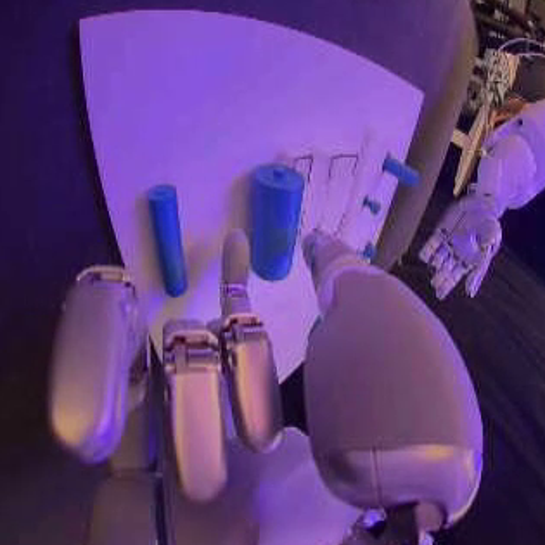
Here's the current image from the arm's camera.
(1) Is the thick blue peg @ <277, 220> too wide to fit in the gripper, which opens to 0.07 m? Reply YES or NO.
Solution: NO
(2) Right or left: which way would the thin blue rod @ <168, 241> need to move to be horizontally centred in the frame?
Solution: Right
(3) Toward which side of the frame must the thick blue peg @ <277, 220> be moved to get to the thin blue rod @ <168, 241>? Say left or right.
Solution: Left
